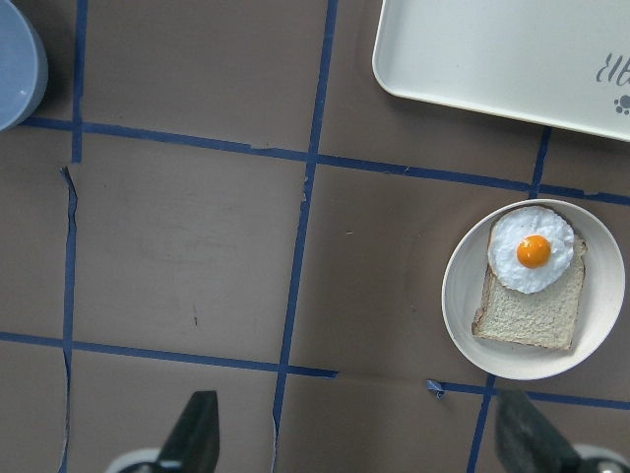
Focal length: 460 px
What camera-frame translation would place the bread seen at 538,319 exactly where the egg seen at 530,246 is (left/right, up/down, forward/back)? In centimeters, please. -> left: 2.4; up: 8.0; back: 3.1
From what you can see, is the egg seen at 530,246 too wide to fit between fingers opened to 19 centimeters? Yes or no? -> No.
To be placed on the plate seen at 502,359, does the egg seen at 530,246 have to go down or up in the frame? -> down
